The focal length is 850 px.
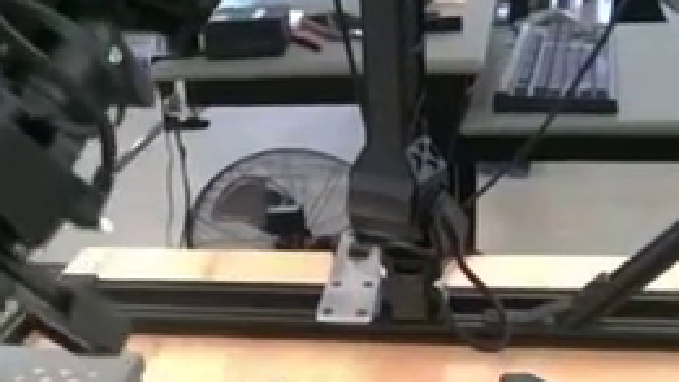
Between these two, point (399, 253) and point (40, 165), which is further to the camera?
point (399, 253)

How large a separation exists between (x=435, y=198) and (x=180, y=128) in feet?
2.066

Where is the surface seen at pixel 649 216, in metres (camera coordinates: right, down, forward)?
(0.982, 0.087, 2.726)

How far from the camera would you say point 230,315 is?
2.526 ft

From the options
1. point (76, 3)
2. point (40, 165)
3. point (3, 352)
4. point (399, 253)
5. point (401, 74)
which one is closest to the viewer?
point (40, 165)

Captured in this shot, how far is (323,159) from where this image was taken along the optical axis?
2.085 metres

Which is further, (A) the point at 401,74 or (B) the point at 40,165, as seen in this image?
(A) the point at 401,74

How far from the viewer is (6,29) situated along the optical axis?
1.154 feet

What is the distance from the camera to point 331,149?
213.7cm

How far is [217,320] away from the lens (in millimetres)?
762

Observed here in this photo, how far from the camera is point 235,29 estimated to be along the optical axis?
3.884ft

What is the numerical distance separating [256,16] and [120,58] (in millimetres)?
805

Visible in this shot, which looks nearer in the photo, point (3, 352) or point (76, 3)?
point (76, 3)

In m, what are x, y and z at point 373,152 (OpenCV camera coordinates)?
(0.027, -0.031, 0.699)

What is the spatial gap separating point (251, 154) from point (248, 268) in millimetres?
1237

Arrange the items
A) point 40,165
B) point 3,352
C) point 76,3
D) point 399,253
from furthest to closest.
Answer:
1. point 399,253
2. point 3,352
3. point 76,3
4. point 40,165

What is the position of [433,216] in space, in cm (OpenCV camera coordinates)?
(7.9, 2.3, 73.0)

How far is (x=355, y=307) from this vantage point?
0.756m

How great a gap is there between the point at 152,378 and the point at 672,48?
3.482 feet

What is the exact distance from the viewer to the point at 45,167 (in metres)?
0.343

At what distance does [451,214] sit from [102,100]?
0.410m

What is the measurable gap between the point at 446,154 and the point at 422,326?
393mm

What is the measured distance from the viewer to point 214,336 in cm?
75.9
